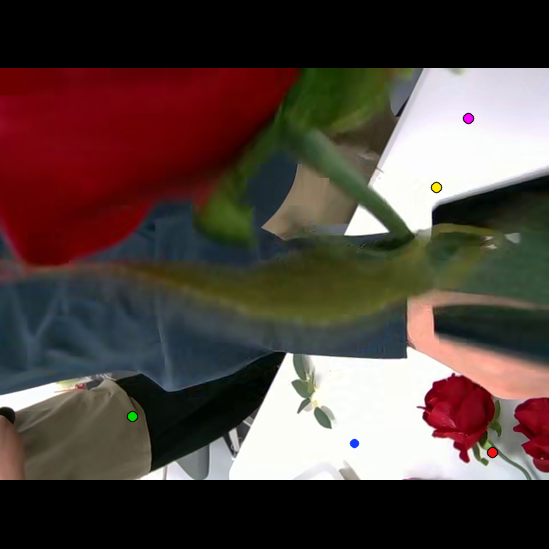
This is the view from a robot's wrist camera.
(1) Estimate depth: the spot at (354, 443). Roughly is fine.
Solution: 56 centimeters.
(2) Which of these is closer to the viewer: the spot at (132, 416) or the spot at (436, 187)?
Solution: The spot at (436, 187).
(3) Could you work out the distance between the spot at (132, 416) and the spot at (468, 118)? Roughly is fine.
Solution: 123 centimeters.
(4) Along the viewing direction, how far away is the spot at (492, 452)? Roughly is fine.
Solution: 39 centimeters.
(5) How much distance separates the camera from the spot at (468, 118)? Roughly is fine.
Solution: 37 centimeters.
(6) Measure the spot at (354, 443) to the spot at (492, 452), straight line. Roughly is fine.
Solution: 22 centimeters.
